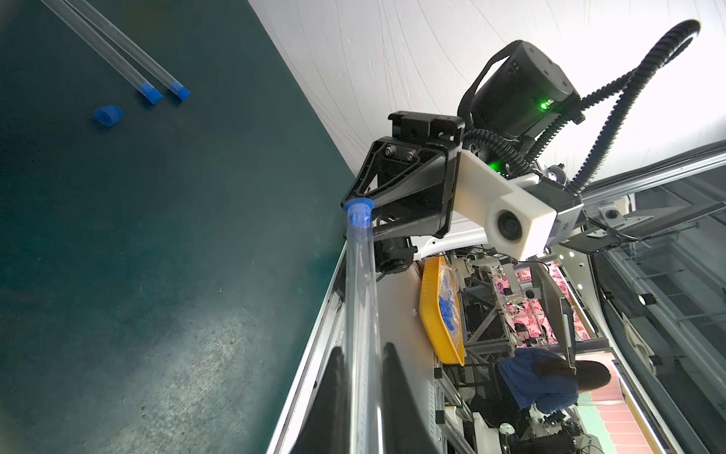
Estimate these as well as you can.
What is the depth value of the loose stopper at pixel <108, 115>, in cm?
26.1 centimetres
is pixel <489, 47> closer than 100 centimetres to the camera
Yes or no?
yes
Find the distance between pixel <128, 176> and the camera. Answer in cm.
27.0 centimetres
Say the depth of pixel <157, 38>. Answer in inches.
13.9 inches
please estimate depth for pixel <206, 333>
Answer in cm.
28.4 centimetres
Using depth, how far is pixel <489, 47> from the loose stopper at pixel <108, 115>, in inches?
27.5 inches
